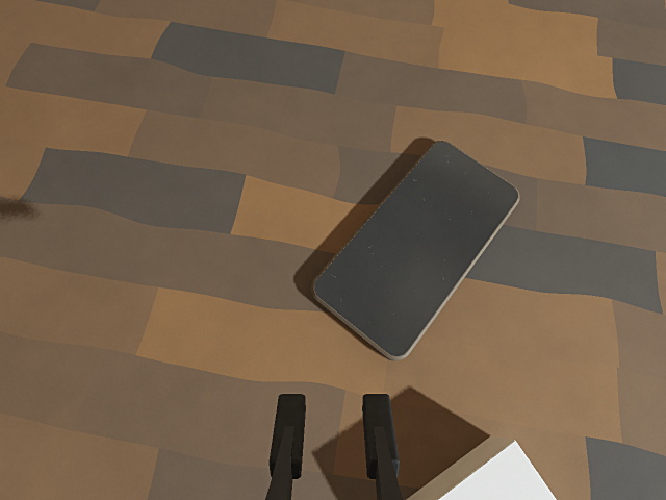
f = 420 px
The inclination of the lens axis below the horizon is 69 degrees.
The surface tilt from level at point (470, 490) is 0 degrees.
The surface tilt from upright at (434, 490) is 0 degrees.
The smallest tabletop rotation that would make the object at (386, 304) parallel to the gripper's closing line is 51 degrees.
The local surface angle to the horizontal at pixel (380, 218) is 0 degrees.
